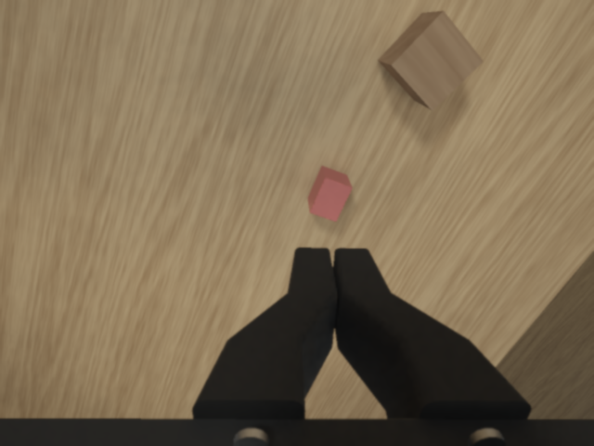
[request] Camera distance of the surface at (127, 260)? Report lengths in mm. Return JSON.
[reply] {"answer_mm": 335}
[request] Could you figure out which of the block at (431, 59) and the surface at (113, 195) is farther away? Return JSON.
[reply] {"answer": "surface at (113, 195)"}
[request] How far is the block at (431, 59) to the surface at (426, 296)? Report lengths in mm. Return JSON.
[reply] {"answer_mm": 211}
